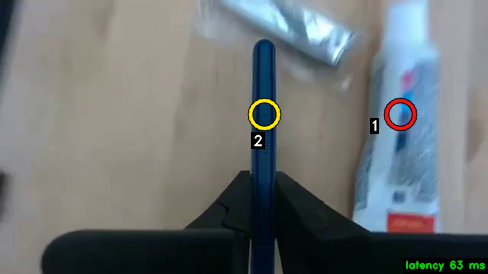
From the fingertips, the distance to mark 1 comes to 6.2 cm.
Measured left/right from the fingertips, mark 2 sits 0.2 cm left.
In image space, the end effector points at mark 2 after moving up.
